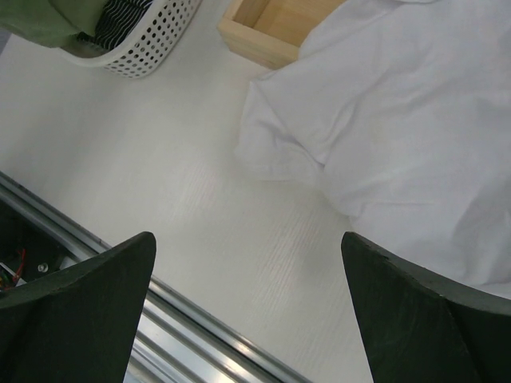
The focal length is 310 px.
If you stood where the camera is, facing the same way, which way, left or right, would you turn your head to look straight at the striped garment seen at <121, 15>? Left.
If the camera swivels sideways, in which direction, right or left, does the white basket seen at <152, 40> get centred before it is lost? Left.
